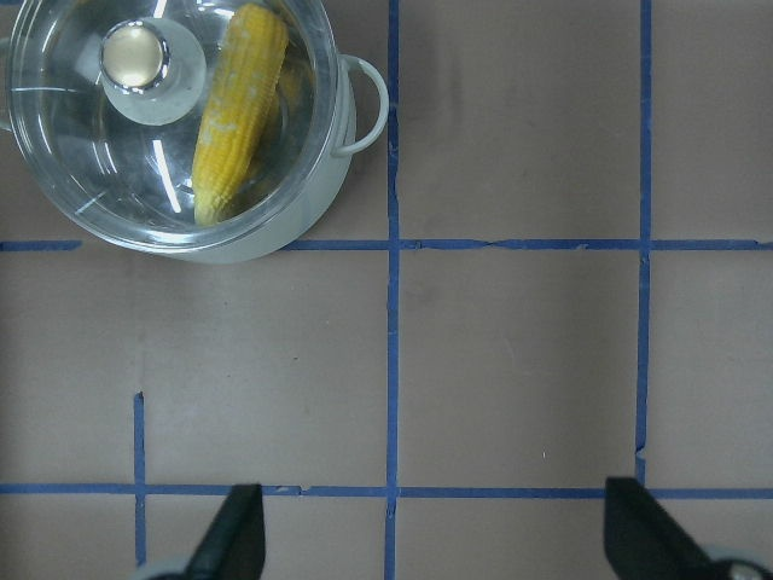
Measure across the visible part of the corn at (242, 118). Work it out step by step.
True size ≈ 4.6 cm
Opposite edges: (205, 108), (265, 125)
Size in the image = √((265 - 205)² + (125 - 108)²) = 62 px
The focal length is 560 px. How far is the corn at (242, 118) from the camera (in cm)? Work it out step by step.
Depth = focal length × true size / size in the image = 560 × 4.6 / 62 = 41.5 cm
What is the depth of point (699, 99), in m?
0.52
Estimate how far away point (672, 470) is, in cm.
53.3
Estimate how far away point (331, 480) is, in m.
0.54
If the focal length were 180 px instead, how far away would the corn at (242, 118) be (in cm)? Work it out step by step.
Depth = focal length × true size / size in the image = 180 × 4.6 / 62 = 13.4 cm
